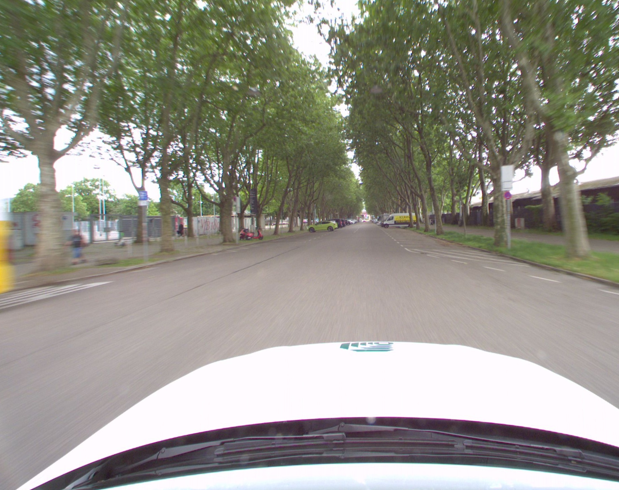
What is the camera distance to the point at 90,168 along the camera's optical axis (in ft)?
94.1

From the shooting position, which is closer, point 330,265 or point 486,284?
point 486,284

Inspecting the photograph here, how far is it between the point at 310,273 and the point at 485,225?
34.2m

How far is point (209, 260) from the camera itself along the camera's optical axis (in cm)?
1570

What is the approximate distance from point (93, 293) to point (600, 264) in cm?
1372

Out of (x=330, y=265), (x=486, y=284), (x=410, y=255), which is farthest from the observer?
(x=410, y=255)

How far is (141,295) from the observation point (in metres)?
8.32

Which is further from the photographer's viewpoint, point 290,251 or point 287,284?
point 290,251

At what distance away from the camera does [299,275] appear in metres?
9.81

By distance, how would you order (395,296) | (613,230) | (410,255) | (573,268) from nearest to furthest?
(395,296) < (573,268) < (410,255) < (613,230)

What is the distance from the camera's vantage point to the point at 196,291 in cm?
828

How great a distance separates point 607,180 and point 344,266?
30573mm

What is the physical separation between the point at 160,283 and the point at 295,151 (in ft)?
95.7

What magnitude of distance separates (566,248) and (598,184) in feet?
75.5

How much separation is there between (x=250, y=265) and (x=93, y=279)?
16.5 ft

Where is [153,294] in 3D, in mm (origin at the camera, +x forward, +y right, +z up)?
(8242, -3418, -1076)

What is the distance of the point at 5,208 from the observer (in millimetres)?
7614

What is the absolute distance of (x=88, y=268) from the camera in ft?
50.0

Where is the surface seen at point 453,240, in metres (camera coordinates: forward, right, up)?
(23.79, 11.16, 0.29)

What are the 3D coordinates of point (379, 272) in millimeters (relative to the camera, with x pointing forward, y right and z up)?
(9632, 2147, -792)

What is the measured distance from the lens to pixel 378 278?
28.0 feet

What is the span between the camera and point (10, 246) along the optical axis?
7765 millimetres

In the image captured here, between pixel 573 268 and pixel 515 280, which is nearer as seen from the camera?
pixel 515 280
